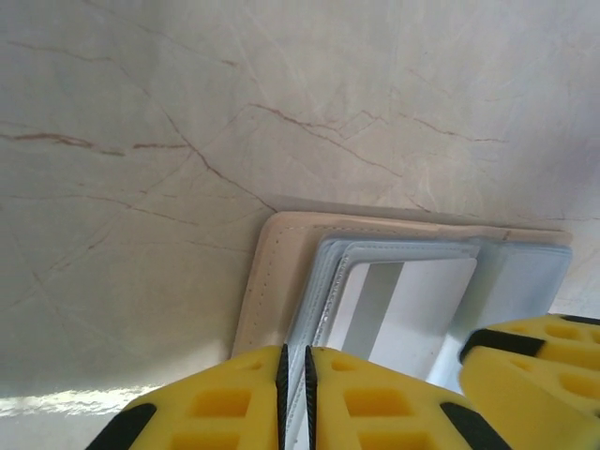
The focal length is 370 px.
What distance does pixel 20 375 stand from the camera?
2.98 inches

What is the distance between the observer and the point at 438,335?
13.1cm

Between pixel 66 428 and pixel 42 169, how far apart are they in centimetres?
6.4

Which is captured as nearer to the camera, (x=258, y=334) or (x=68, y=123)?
(x=68, y=123)

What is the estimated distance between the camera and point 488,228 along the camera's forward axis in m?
0.13

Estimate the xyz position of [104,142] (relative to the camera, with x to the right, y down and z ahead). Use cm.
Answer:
(-3.4, -1.5, 6.5)

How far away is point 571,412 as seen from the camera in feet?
0.29

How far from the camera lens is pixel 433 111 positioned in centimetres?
9.8

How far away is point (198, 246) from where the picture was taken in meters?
0.08

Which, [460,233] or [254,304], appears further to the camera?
[460,233]

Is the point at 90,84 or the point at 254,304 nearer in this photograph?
the point at 90,84

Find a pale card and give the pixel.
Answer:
[412,300]

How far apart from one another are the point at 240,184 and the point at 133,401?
46 millimetres

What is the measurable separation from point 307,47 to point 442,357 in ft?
0.40

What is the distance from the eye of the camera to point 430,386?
6.9 cm

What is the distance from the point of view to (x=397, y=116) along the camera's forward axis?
0.307ft

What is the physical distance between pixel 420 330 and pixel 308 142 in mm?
76

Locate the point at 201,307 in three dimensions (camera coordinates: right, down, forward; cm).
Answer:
(-2.3, 2.0, 9.0)
